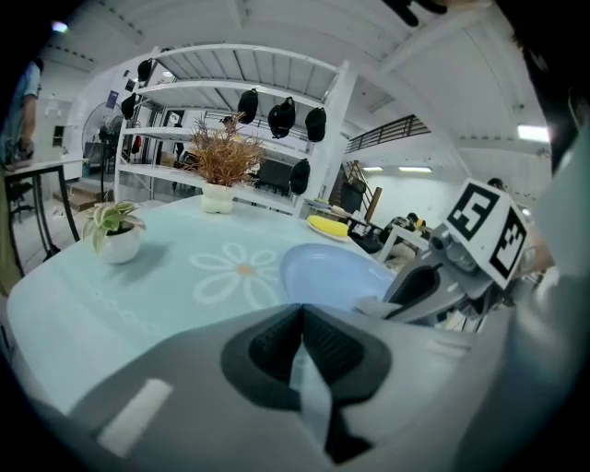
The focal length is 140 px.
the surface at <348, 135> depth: 5.84 m
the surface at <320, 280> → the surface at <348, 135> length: 7.94 m
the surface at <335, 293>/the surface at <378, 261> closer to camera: the surface at <335, 293>
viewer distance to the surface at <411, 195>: 3.66 m
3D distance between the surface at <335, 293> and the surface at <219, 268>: 0.18 m
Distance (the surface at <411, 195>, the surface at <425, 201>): 0.54 m
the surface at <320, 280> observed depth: 0.22 m
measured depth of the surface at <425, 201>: 3.20 m
